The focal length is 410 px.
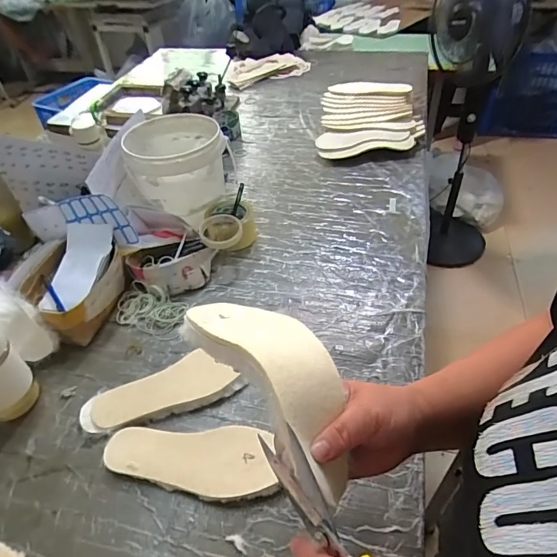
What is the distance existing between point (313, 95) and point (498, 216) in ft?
3.908

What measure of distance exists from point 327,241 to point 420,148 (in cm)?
45.1

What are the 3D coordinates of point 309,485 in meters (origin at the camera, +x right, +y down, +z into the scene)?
(0.020, 0.137, 0.274)

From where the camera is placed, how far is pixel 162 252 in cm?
80.9

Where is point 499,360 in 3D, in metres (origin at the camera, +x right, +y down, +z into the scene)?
(0.194, 0.072, 0.362)

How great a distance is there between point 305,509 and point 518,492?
12.8 cm

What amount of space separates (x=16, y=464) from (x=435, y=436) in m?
0.563

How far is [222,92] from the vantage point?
1.401 metres

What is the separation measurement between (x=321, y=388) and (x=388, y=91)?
1198 mm

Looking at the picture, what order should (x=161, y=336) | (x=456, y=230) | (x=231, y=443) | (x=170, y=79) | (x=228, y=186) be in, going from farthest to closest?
(x=456, y=230) → (x=170, y=79) → (x=228, y=186) → (x=161, y=336) → (x=231, y=443)

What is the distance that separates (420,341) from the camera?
670mm

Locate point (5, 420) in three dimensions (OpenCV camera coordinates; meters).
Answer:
(-0.410, 0.213, 0.619)

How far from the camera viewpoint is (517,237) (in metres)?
1.976

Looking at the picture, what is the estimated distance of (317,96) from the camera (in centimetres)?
141.9

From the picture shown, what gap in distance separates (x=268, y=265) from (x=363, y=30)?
1.734 meters

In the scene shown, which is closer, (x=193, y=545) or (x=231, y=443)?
(x=193, y=545)

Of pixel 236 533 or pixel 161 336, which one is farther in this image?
pixel 161 336

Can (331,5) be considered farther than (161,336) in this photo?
Yes

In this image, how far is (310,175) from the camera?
1098 millimetres

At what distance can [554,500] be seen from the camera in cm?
21.7

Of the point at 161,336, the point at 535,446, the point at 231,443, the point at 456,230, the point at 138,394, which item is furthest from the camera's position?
the point at 456,230

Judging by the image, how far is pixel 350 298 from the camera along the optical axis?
75.7 cm

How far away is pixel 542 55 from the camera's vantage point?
2.200 m
